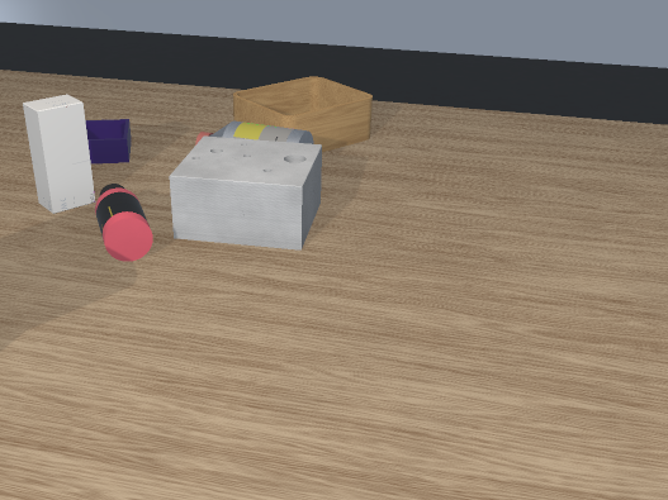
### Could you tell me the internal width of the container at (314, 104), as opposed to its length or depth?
roughly 12.0 cm

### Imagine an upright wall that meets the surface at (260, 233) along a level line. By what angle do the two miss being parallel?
roughly 0 degrees

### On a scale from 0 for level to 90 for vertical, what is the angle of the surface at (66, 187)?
roughly 90 degrees

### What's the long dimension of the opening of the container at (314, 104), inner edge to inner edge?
roughly 14.1 cm

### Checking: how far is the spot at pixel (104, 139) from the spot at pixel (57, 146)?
roughly 15.1 cm

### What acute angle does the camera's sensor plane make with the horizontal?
roughly 63 degrees

